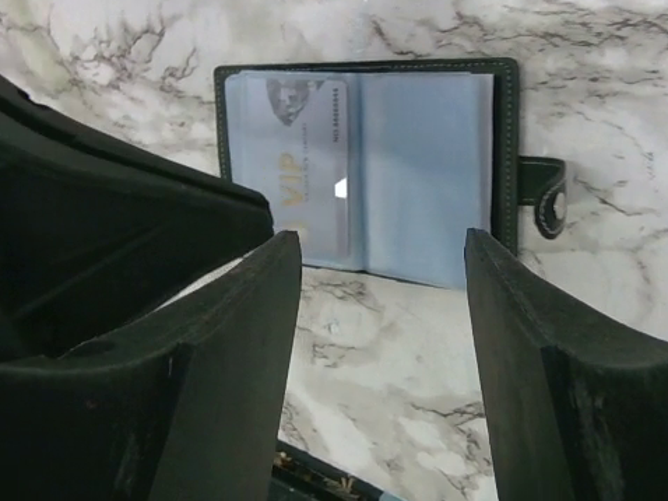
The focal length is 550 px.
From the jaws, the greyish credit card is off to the left as seen in the photo.
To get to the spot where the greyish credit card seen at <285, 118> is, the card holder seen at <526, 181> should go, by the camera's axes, 0.108 m left, 0.029 m up and 0.032 m forward.
